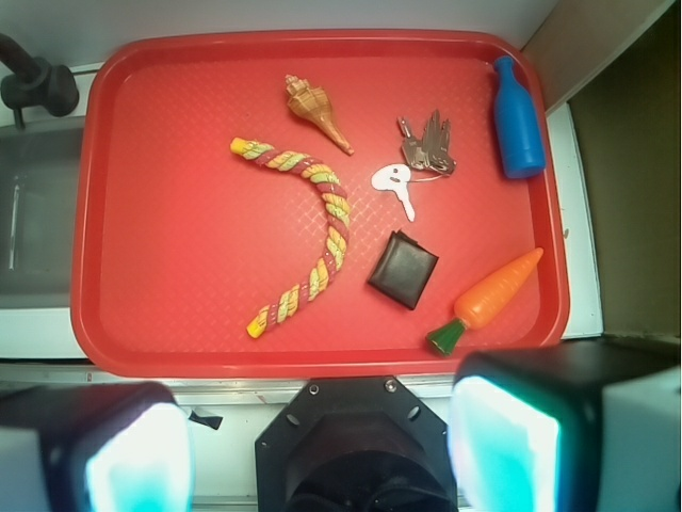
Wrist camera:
How far does the shell lie from the point of view of this shot? Answer in centimeters. Roughly is fine. -> 29 cm
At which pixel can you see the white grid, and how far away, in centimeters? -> There isn't a white grid in this view.
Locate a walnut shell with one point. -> I can't see the walnut shell here.
